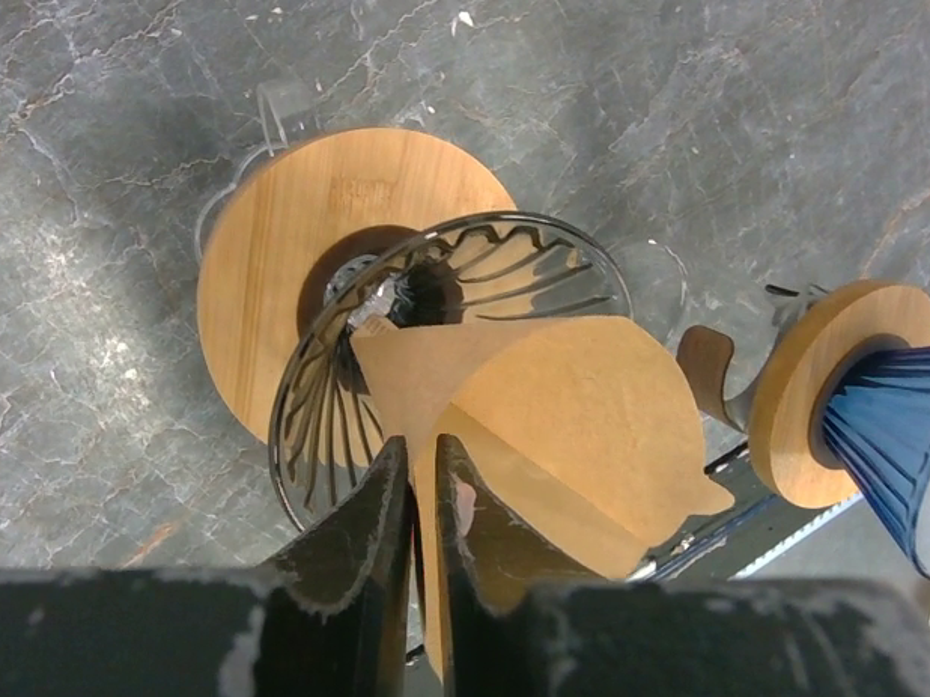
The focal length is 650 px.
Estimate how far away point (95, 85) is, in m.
0.25
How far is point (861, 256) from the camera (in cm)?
45.9
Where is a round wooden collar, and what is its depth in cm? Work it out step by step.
Pixel: (873, 315)
Edges: (775, 489), (893, 283)
Apparent size = √((893 − 775)² + (489 − 283)²) = 237 px
Real size ≈ 9.1 cm
Depth = focal length × real size / apparent size = 650 × 9.1 / 237 = 25.0 cm
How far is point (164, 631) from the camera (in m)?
0.03
